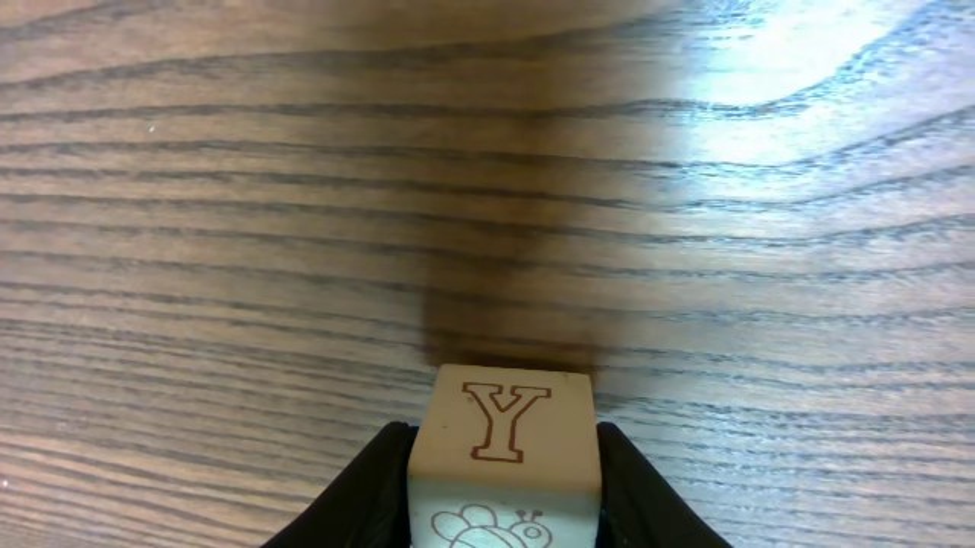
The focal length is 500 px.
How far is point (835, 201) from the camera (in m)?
0.08
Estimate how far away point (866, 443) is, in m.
0.10
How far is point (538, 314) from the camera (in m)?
0.10
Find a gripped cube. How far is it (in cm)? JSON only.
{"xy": [506, 478], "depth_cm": 7.6}
